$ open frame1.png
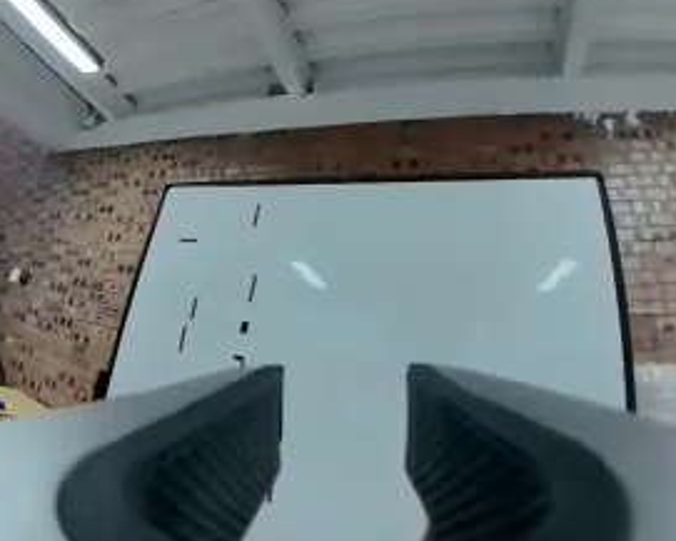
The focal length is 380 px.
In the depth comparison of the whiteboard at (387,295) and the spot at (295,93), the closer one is the whiteboard at (387,295).
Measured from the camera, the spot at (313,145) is 1.89 meters away.
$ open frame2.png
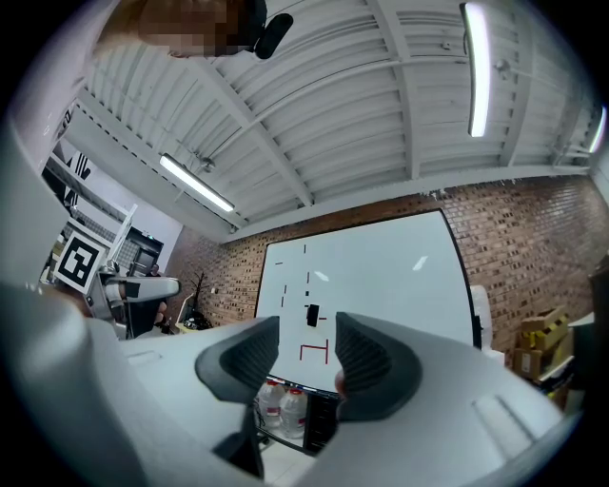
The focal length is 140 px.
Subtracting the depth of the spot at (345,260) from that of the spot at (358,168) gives 0.97 meters.
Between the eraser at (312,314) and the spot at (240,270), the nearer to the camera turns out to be the eraser at (312,314).
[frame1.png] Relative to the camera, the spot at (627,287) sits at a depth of 1.28 meters.
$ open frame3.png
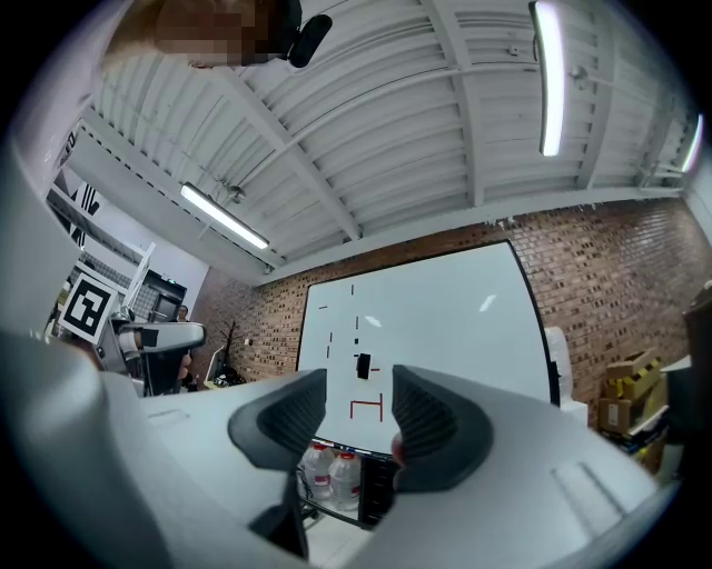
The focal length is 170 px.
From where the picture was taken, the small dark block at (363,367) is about 0.69 meters away.
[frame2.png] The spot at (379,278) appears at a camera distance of 0.64 meters.
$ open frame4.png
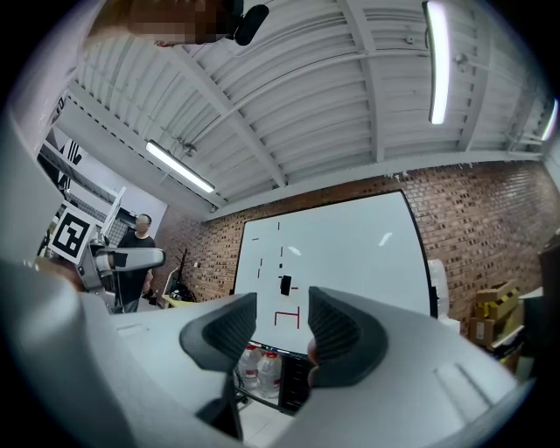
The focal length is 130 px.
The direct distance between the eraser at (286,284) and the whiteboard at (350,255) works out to 0.39 meters.
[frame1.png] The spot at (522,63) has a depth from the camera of 1.80 meters.
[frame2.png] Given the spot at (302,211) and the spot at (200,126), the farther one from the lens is the spot at (302,211).
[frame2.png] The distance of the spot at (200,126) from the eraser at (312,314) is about 2.27 meters.
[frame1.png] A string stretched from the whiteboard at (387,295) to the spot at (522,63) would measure 1.83 meters.
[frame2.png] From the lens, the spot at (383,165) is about 1.63 meters away.
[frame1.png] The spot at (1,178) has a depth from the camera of 2.82 meters.
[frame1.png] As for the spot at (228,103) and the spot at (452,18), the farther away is the spot at (228,103).
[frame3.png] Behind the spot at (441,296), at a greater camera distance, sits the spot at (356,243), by 1.48 meters.
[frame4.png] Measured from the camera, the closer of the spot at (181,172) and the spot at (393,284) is the spot at (393,284).
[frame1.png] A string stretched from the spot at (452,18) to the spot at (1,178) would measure 4.05 meters.
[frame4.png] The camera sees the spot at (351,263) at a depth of 0.62 meters.
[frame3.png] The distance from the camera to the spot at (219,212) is 1.44 meters.
